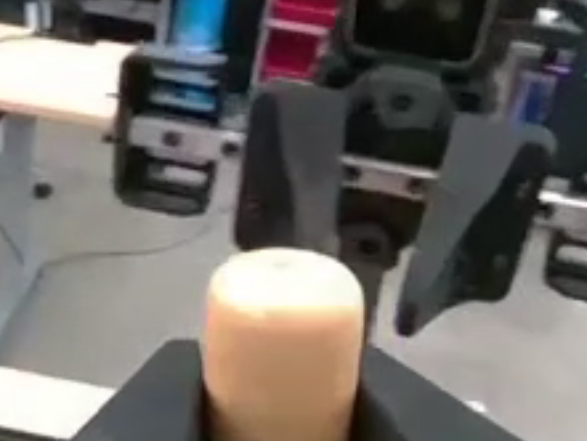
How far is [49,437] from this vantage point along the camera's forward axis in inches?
29.17

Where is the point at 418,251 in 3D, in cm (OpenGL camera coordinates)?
(3.1, -0.8, -22.3)

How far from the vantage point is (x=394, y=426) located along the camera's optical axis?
81 millimetres

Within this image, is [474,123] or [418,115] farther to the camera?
[418,115]

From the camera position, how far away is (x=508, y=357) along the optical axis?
2.966 meters

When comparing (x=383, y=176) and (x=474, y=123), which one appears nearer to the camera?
(x=474, y=123)

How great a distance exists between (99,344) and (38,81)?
83.3 centimetres

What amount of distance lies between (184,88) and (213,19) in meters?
4.350

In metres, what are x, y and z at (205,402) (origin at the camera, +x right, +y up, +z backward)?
(-0.010, -0.020, -0.092)

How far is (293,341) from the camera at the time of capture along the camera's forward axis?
3.38 inches

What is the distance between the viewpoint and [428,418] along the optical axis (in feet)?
0.269

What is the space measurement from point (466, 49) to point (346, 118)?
4.4cm

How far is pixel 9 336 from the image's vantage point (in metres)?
2.418

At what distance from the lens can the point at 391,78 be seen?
28.5 centimetres

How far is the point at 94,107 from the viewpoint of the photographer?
1955 mm

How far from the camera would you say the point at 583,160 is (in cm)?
28.4

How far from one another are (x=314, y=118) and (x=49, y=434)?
1.904ft

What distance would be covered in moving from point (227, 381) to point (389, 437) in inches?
0.69

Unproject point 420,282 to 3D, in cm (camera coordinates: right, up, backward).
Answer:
(3.0, -1.5, -21.5)
